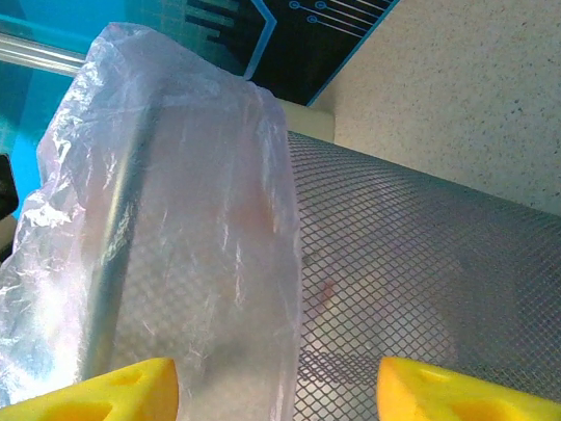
How far do you reckon the surface at (378,57) is from the surface at (415,159) in cm? Reply in plain English.
=> The surface at (415,159) lies at a distance from the surface at (378,57) of about 22.6 centimetres.
What's the z-distance of the surface at (1,150) from the camera in cm? Reply in plain English.
=> The camera sees the surface at (1,150) at a depth of 81.7 centimetres.
What's the camera's distance to the surface at (378,57) in cm? Reply in plain English.
=> The depth at the surface at (378,57) is 62.4 centimetres.
